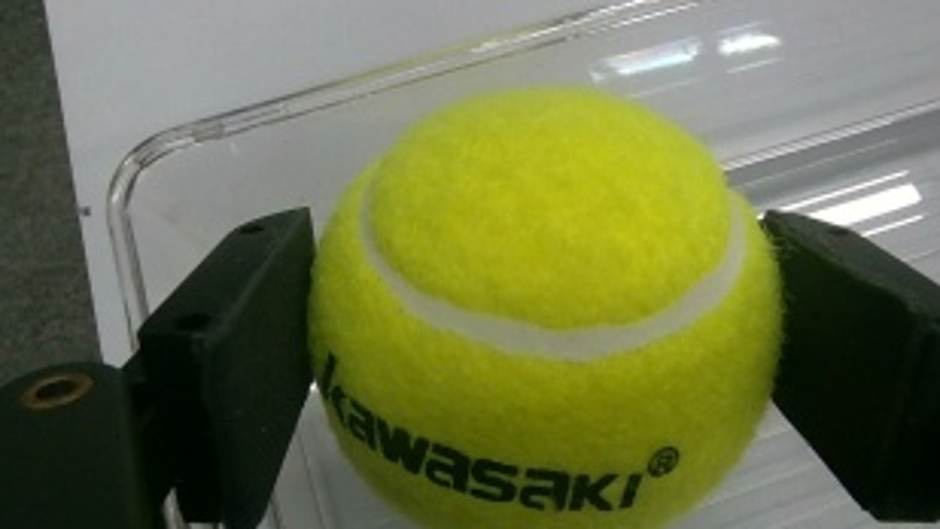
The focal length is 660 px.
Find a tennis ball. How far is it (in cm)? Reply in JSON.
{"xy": [543, 299], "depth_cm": 8.0}
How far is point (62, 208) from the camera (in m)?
0.909
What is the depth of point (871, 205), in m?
0.178
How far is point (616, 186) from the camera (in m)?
0.087
